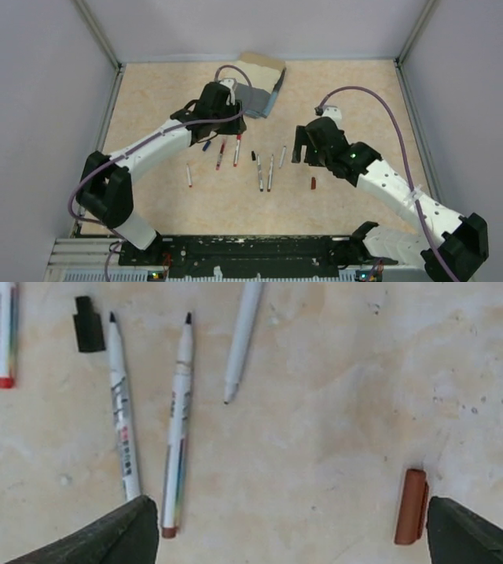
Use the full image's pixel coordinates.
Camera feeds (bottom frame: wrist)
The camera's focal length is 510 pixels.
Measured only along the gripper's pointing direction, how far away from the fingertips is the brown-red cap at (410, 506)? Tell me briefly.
69mm more.
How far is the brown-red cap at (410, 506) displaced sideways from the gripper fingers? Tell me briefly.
About 60mm right.
